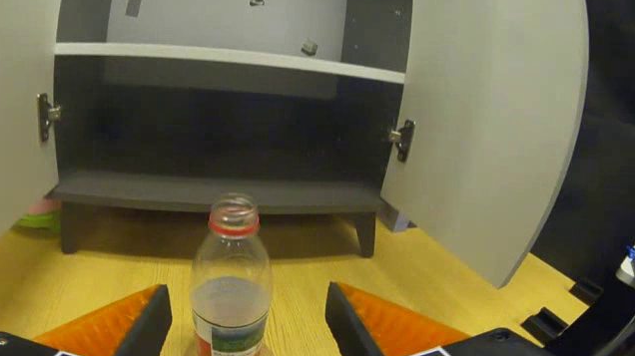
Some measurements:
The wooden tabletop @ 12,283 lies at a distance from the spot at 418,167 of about 56.2 centimeters.
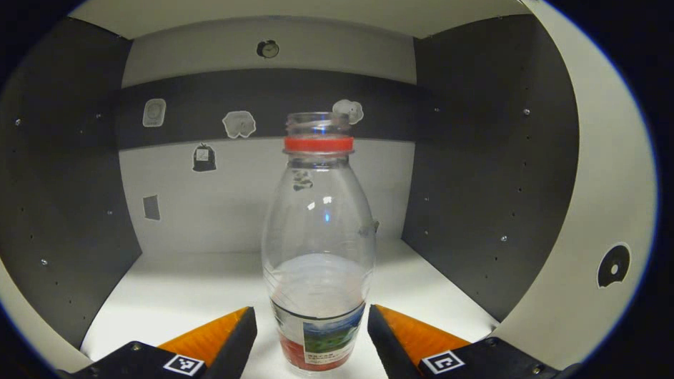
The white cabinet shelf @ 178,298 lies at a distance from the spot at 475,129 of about 44.7 centimeters.
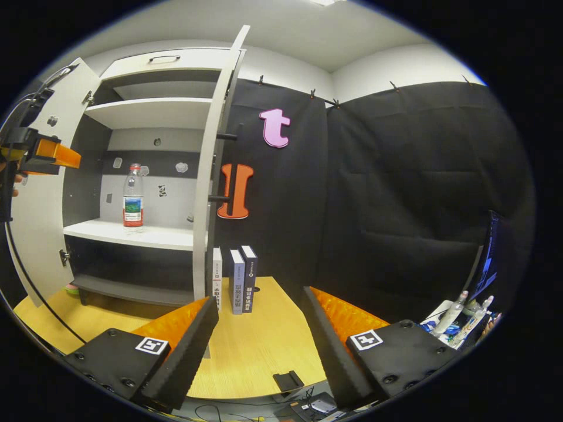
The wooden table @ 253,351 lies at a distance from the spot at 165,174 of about 72.3 centimeters.
